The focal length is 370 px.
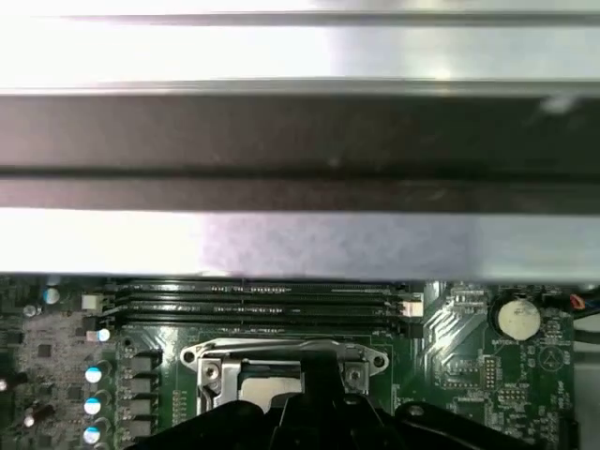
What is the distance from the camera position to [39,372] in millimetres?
187

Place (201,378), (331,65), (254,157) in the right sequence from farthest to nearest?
(331,65), (201,378), (254,157)

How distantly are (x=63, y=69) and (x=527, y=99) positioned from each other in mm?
255

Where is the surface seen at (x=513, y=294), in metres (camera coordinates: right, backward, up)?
(0.104, -0.178, -0.032)

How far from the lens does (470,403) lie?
0.594 feet

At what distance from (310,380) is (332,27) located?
18.9 centimetres

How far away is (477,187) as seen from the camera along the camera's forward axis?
0.118ft

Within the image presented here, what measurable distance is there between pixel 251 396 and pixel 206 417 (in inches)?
3.15

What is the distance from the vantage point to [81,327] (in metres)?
0.19

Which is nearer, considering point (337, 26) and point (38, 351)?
point (38, 351)

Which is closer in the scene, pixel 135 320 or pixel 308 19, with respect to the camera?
pixel 135 320

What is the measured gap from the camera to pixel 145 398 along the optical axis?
180 millimetres

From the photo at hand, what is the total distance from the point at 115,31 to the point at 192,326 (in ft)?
0.58

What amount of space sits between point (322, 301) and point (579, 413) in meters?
0.15

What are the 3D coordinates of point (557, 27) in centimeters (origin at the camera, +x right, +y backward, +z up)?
(14.8, -21.0, 11.5)

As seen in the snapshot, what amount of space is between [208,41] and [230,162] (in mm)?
211

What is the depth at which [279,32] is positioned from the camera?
0.21 meters

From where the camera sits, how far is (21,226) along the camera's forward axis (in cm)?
3.7

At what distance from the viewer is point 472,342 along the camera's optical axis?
18.2cm

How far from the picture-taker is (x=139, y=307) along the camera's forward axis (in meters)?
0.18

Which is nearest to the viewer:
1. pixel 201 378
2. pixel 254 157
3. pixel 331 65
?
pixel 254 157

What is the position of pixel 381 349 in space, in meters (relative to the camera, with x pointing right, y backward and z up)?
(0.041, -0.183, -0.059)

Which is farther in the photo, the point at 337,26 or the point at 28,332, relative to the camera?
the point at 337,26
